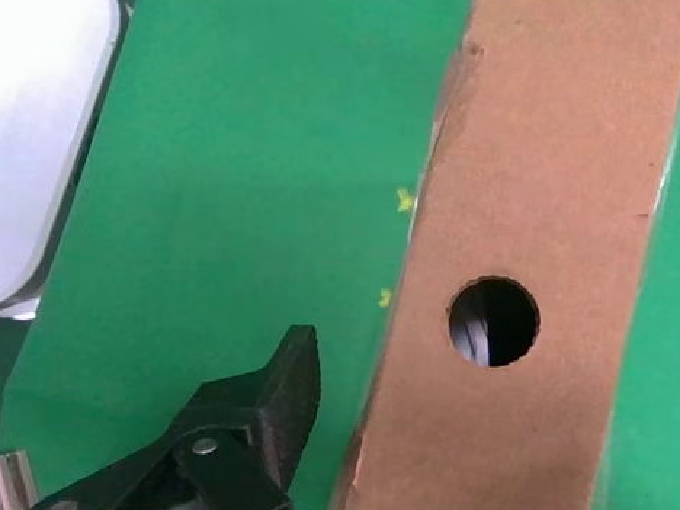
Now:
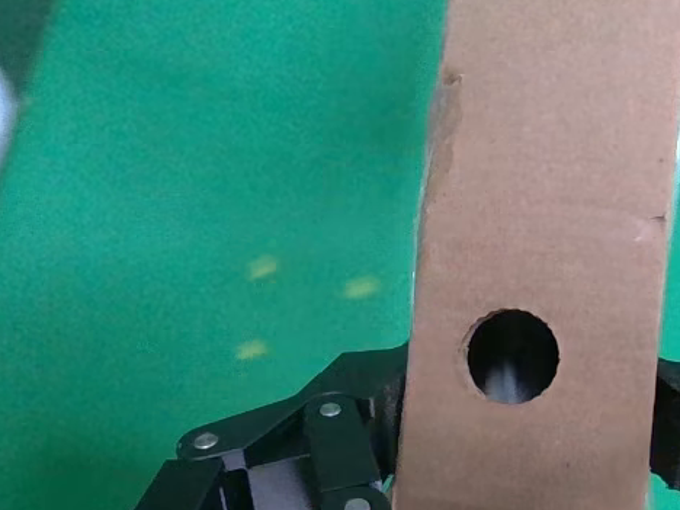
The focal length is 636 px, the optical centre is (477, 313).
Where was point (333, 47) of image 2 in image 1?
out of view
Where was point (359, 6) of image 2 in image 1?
out of view
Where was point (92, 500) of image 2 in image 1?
hidden
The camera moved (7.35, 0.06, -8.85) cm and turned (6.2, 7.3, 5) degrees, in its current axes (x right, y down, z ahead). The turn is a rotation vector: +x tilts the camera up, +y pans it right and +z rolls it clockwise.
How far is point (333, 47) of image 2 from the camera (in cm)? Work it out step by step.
In image 1: out of view, so can't triangulate
Depth by eye ≈ 48.3 cm
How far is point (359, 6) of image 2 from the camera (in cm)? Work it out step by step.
In image 1: out of view, so can't triangulate
Depth by eye ≈ 49.2 cm
